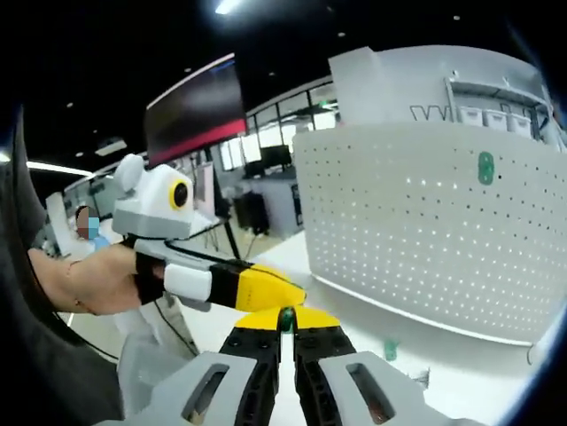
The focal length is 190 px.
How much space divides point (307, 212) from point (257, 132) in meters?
5.022

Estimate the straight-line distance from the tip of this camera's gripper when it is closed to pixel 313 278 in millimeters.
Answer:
390

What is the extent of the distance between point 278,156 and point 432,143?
2.819 meters

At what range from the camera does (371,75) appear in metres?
1.847

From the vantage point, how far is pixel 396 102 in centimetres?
187.1

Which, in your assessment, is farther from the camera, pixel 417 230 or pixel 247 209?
pixel 247 209

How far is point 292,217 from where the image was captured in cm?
241.3

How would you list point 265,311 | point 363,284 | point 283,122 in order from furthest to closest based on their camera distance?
1. point 283,122
2. point 363,284
3. point 265,311

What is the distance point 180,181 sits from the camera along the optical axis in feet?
0.470

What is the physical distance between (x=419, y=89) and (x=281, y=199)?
2.519 m

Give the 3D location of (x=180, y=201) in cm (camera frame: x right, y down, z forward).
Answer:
(-9.5, -1.7, 14.8)

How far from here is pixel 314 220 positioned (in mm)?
423

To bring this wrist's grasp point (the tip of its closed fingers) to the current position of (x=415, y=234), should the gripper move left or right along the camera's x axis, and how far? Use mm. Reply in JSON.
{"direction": "right", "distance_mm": 198}

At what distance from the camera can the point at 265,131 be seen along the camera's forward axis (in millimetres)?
4592

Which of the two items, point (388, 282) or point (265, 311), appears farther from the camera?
point (388, 282)

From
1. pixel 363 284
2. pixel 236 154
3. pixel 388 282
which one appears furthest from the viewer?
pixel 236 154

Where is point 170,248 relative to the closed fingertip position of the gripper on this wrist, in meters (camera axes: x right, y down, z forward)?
(-0.111, -0.031, 0.010)

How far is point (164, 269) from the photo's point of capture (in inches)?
4.11

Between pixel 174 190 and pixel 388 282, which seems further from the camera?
pixel 388 282

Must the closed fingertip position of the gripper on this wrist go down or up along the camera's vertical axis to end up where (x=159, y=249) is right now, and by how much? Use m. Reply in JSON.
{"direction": "up", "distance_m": 0.033}

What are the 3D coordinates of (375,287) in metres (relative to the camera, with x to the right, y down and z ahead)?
(0.189, 0.145, 0.353)

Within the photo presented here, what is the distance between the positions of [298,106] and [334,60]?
1686 millimetres

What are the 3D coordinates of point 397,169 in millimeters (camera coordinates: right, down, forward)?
(169, -76, 245)

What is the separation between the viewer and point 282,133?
4.264 meters

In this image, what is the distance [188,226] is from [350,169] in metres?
0.269

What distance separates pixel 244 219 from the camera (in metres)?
2.798

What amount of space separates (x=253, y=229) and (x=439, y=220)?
2.620 meters
